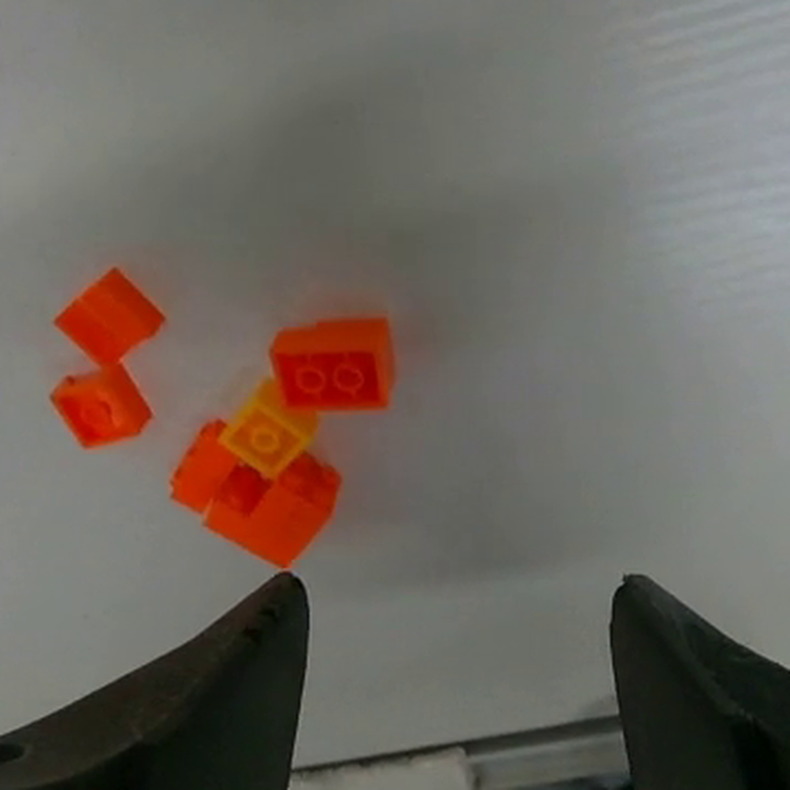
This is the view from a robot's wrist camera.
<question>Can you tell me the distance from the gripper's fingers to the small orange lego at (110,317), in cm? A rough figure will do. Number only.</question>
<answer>10</answer>
